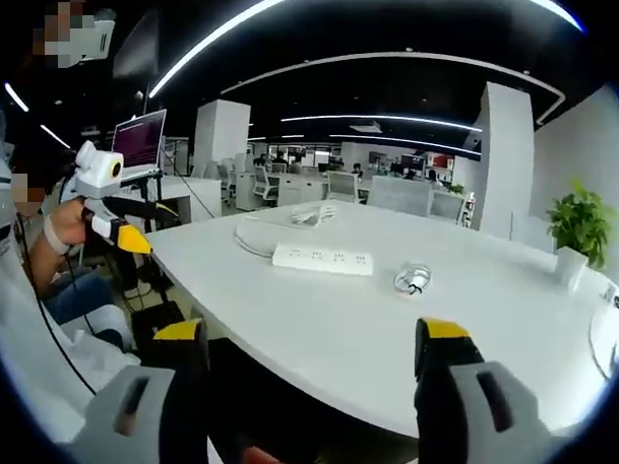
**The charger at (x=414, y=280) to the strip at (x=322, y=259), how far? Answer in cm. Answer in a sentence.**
distance from the charger at (x=414, y=280) to the strip at (x=322, y=259) is roughly 18.2cm

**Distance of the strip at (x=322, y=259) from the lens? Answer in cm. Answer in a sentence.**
The range from the camera to the strip at (x=322, y=259) is 42.2cm.

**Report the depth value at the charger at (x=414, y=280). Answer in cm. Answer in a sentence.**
The distance between the lens and the charger at (x=414, y=280) is 35.1cm.

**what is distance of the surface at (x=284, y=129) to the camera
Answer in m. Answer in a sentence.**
Relative to the camera, the surface at (x=284, y=129) sits at a depth of 5.286m.

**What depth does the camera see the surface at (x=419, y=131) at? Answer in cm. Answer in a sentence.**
The surface at (x=419, y=131) lies at roughly 459.0cm from the camera.

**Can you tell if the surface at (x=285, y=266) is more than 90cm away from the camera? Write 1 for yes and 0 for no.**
0

